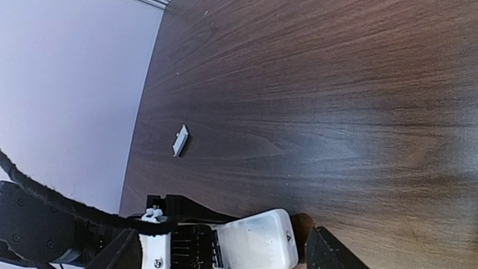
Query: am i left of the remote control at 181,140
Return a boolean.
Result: False
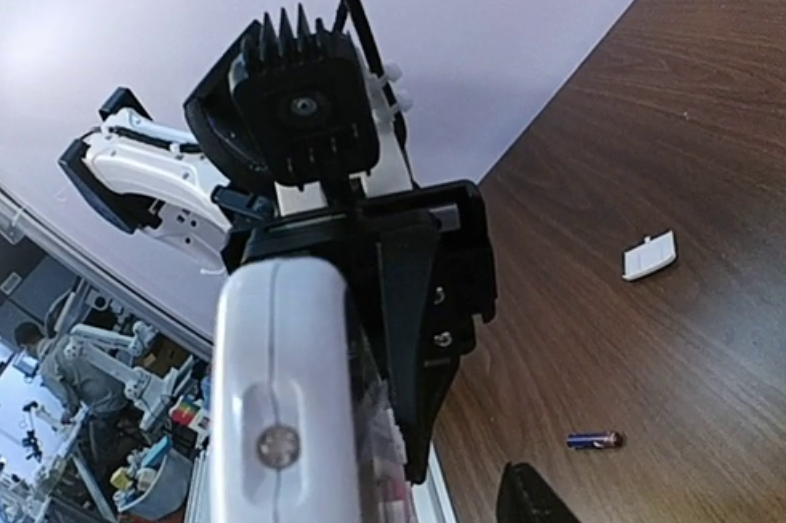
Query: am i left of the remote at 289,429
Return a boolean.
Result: False
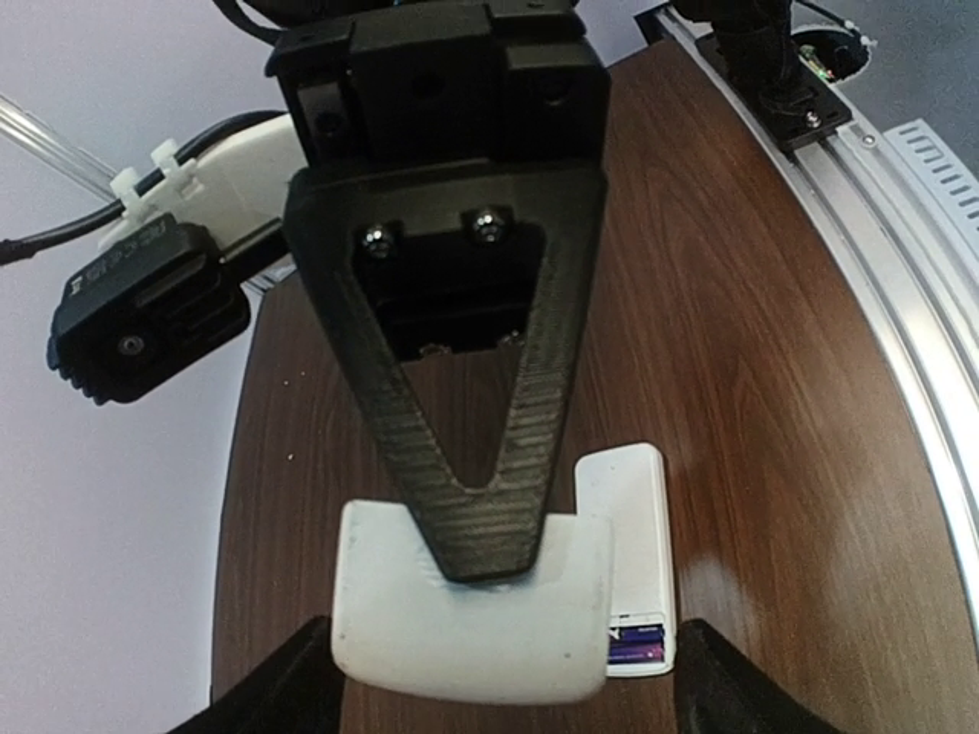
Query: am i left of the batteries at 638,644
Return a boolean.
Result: True
